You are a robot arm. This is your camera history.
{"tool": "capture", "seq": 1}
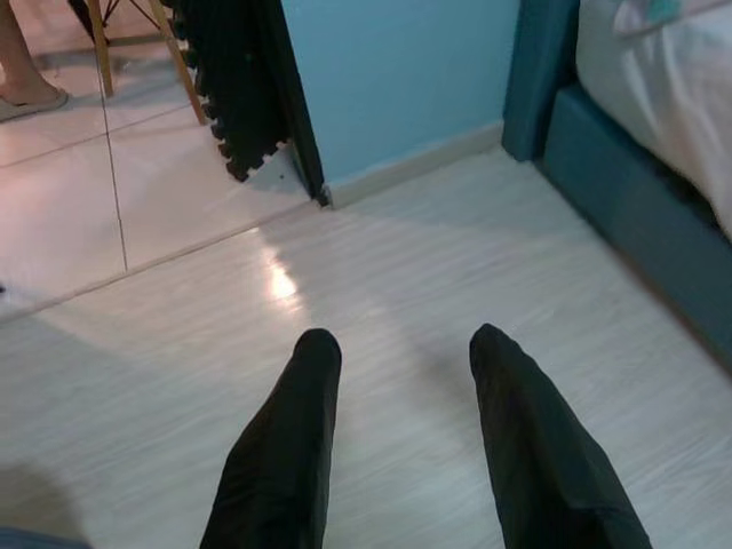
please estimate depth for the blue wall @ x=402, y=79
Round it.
I'd estimate 82 cm.
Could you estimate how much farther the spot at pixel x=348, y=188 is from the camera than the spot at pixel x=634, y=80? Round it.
By about 29 cm.
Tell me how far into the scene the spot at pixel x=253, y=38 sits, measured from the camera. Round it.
I'd estimate 79 cm.
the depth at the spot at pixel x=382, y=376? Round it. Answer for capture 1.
That's 78 cm.
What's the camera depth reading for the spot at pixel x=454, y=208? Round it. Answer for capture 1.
96 cm from the camera.
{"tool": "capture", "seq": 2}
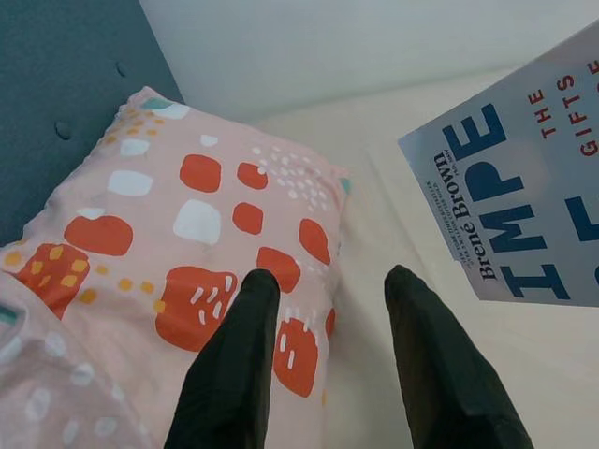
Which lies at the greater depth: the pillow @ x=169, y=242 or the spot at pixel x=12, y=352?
The pillow @ x=169, y=242 sits farther back.
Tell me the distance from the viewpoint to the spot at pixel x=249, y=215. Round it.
That's 42 cm.
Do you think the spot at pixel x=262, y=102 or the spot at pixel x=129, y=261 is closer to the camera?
The spot at pixel x=129, y=261 sits closer.
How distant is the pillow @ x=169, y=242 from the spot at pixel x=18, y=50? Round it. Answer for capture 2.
~27 cm
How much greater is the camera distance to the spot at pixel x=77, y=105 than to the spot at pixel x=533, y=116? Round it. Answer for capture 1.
The spot at pixel x=77, y=105 is farther by 33 cm.
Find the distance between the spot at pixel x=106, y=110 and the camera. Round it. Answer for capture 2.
53 cm from the camera.
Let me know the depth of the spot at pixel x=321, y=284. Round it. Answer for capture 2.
I'd estimate 43 cm.
